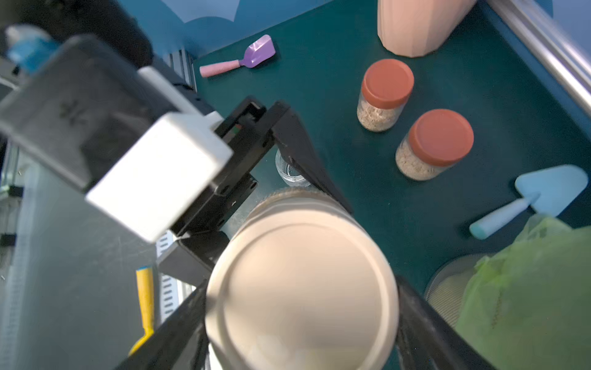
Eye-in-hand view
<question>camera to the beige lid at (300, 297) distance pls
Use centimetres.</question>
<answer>8.4 cm.</answer>
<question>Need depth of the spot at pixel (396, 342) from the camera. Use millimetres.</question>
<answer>88 mm.</answer>
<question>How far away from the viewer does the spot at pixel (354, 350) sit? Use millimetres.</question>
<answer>85 mm.</answer>
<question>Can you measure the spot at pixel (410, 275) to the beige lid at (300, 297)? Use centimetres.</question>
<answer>36.3 cm.</answer>
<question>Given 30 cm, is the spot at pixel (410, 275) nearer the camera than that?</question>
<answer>No.</answer>
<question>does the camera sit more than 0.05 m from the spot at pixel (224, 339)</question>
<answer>Yes.</answer>
